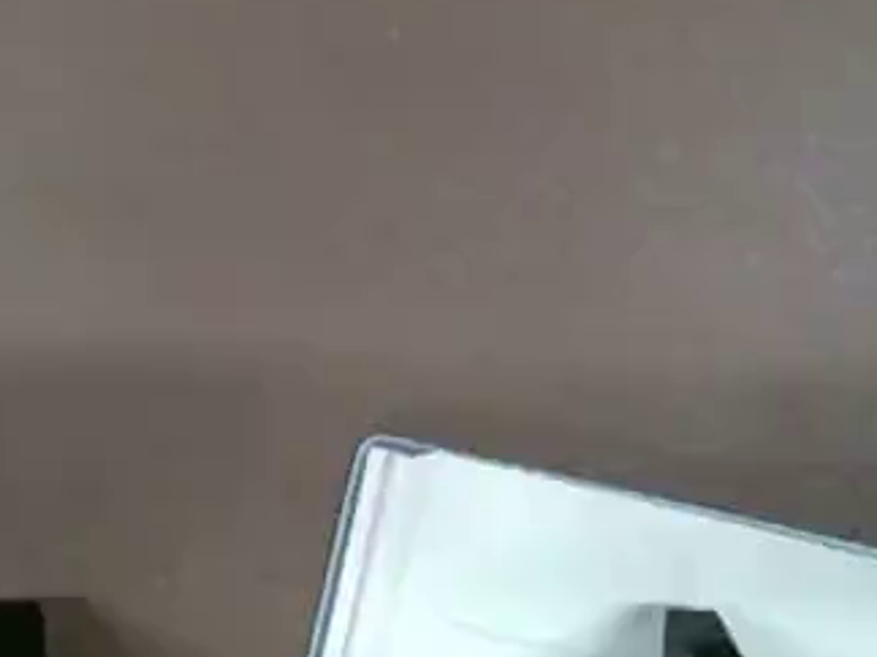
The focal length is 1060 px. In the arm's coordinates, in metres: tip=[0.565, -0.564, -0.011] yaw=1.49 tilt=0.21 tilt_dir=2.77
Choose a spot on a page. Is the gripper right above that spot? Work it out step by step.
Page: pixel (519, 642)
Going straight down, the gripper lands at: (359, 619)
Error right in the image ≈ 0.022 m
Error up in the image ≈ 0.001 m
Image right, in the arm's axes = (cos(yaw), sin(yaw)) = (cos(1.49), sin(1.49)) = (0.081, 0.997)
Image up, in the arm's axes = (-sin(yaw), cos(yaw)) = (-0.997, 0.081)
Move = error right × image right + error up × image up = 0.022 × (0.081, 0.997) + 0.001 × (-0.997, 0.081) = (0.001, 0.022) m
Target = tip + move = (0.565, -0.564) + (0.001, 0.022) = (0.566, -0.542) m
Distance to move = √(0.001² + 0.022²) = 0.022 m
Lined up (within 0.02 m)? 0.022 ≥ 0.02, so no
